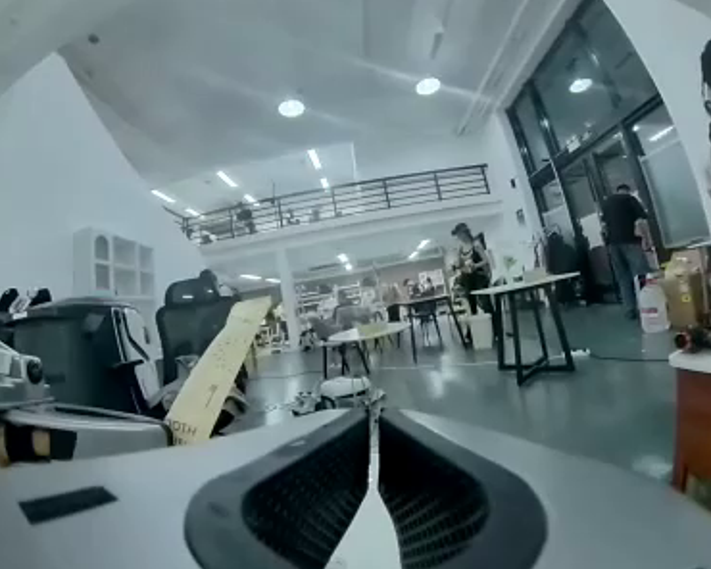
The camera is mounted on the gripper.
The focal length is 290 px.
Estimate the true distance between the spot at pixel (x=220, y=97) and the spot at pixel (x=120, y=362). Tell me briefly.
Looks like 5.72 metres.

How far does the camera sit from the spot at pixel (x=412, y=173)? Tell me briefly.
Roughly 6.73 metres.

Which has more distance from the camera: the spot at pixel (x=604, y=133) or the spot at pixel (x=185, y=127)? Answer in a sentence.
That would be the spot at pixel (x=185, y=127).

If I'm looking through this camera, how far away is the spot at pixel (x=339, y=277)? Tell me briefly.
Estimated at 6.72 metres.

